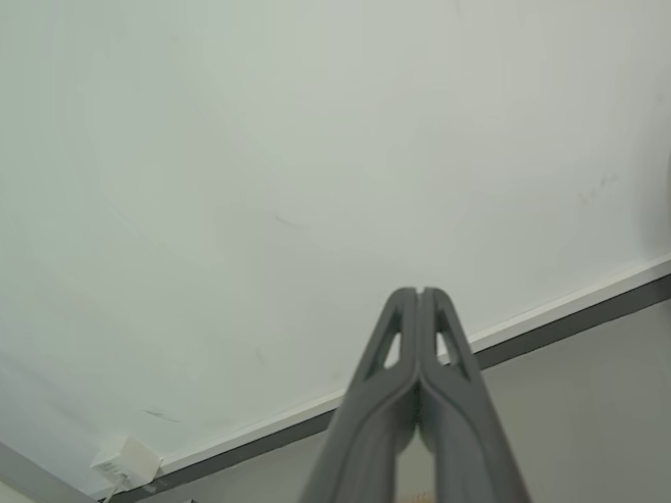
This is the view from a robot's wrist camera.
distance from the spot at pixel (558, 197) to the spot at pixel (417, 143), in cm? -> 18.7 centimetres.
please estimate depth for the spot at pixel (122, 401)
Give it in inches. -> 37.4 inches.
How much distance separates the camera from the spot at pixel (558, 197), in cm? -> 58.1 centimetres.
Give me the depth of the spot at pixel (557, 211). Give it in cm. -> 59.0 centimetres.
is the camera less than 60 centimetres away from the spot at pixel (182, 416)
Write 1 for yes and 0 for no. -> 0
